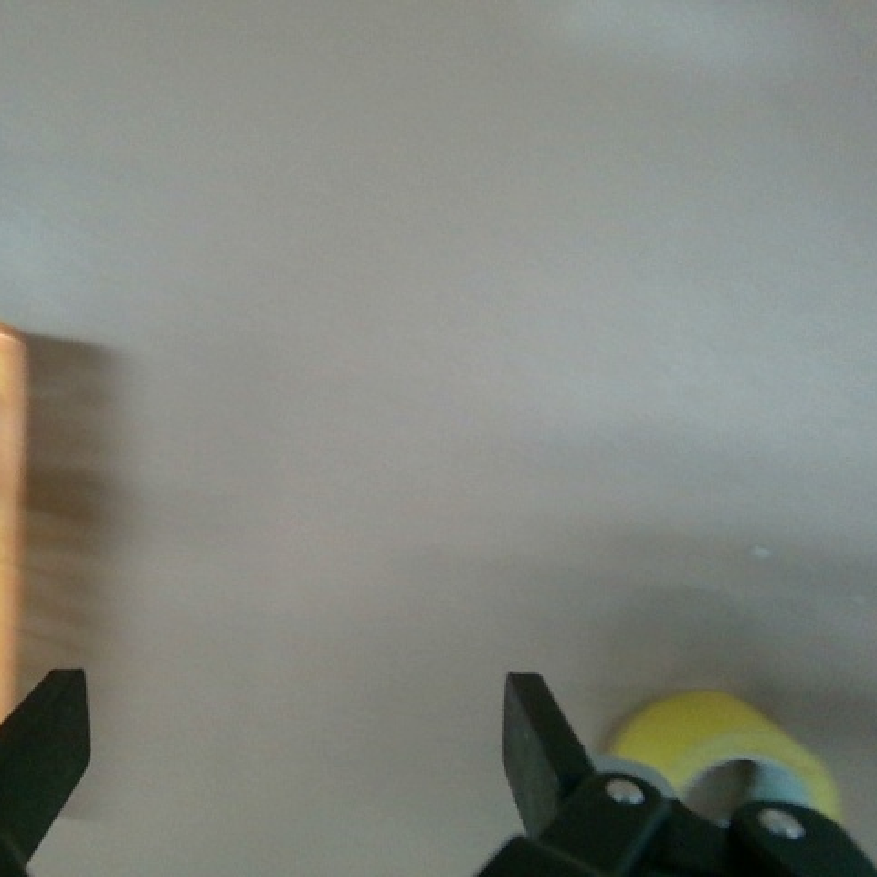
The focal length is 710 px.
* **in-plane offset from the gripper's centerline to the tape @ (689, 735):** Right 8.2 inches; down 4.8 inches.
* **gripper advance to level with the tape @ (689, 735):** 8.8 inches.
